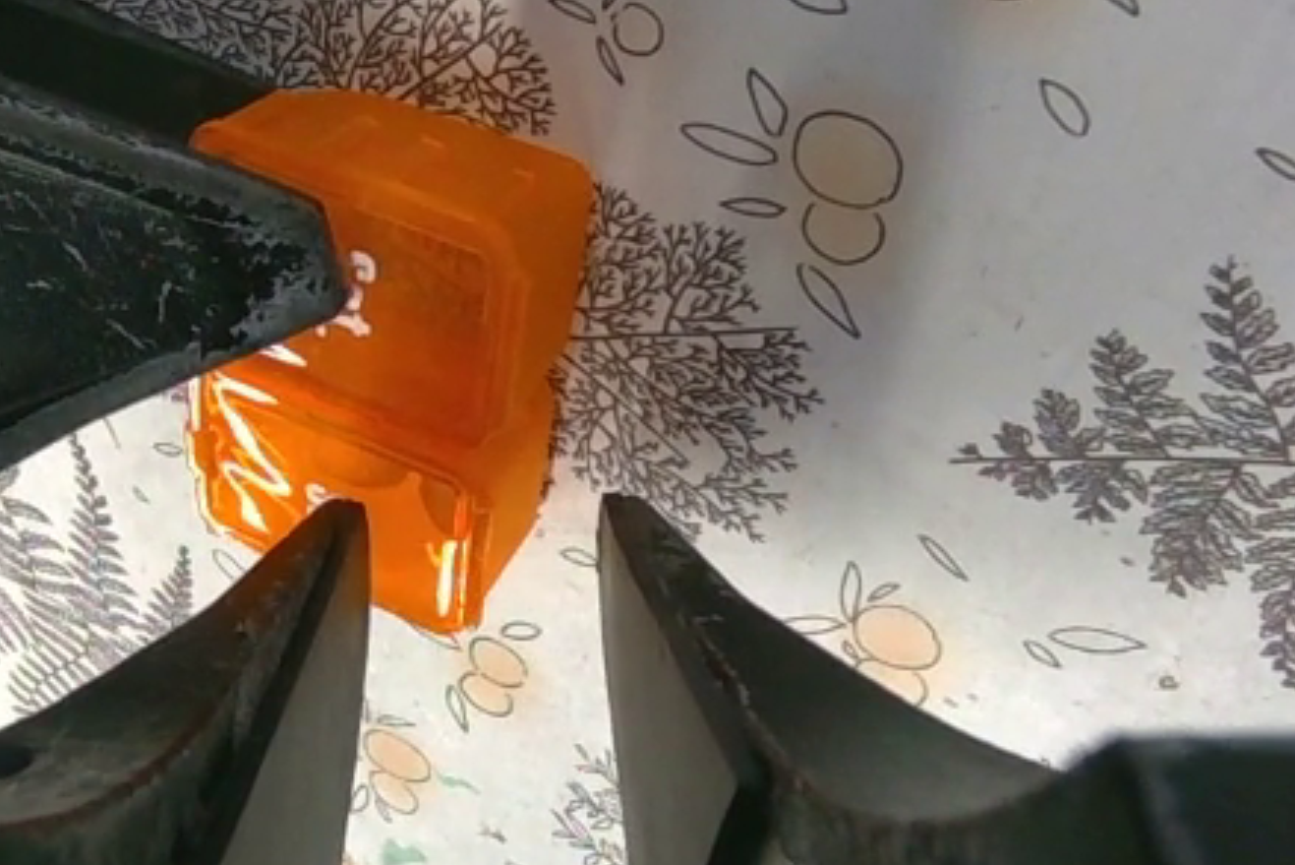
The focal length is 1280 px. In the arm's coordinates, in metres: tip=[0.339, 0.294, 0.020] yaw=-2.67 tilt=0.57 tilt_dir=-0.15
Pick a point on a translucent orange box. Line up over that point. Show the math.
Translucent orange box: at (387, 414)
Where the gripper would land: (483, 519)
Error right in the image ≈ -0.009 m
Error up in the image ≈ 0.016 m
Image right, in the arm's axes = (cos(yaw), sin(yaw)) = (cos(-2.67), sin(-2.67)) = (-0.891, -0.454)
Image up, in the arm's axes = (-sin(yaw), cos(yaw)) = (0.454, -0.891)
Move = error right × image right + error up × image up = -0.009 × (-0.891, -0.454) + 0.016 × (0.454, -0.891) = (0.015, -0.010) m
New position = tip + move = (0.339, 0.294) + (0.015, -0.010) = (0.354, 0.284) m
Distance to move = √(0.015² + (-0.010)²) = 0.018 m
Lined up before the move (within 0.02 m)? 0.018 < 0.02, so yes
